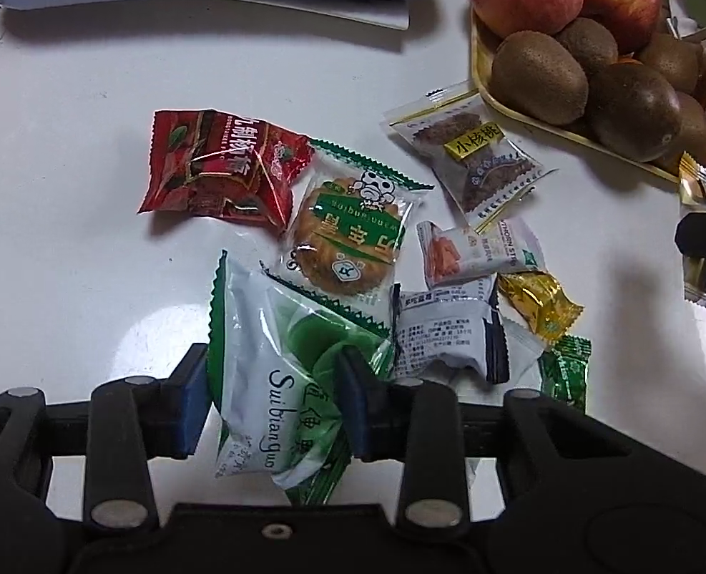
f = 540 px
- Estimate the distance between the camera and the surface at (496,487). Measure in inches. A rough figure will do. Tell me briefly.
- That's 9 in.
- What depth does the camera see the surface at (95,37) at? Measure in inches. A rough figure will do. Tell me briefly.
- 11 in or so.
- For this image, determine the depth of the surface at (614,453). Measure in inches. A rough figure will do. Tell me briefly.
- Depth: 3 in.
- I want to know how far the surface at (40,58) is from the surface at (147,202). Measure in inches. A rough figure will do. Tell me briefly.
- 6 in
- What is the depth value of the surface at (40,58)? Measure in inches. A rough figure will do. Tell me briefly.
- 10 in from the camera.
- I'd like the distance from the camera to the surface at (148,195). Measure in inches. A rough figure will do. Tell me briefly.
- Close to 9 in.
